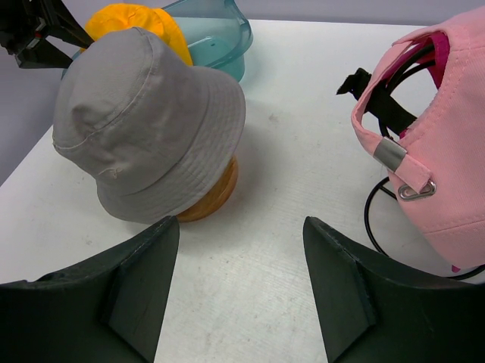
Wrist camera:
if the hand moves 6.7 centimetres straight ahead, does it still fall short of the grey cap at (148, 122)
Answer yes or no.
yes

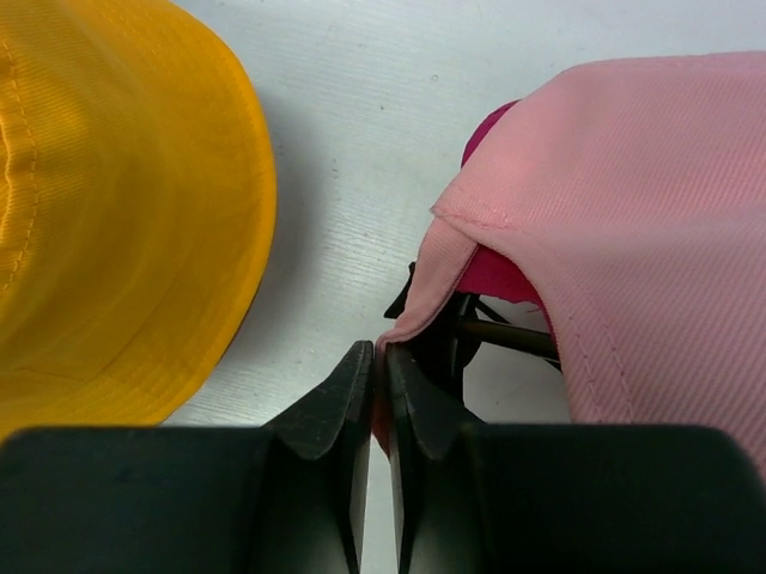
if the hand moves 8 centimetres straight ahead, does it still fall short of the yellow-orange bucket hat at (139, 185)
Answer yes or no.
no

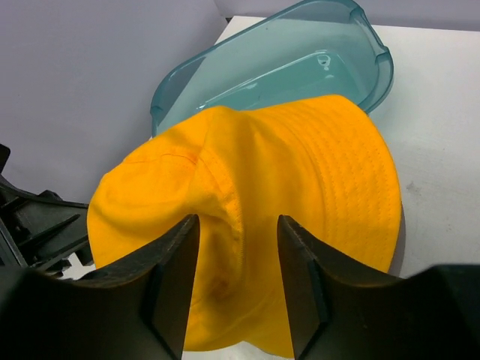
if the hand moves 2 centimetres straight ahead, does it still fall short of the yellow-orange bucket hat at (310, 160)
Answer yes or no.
yes

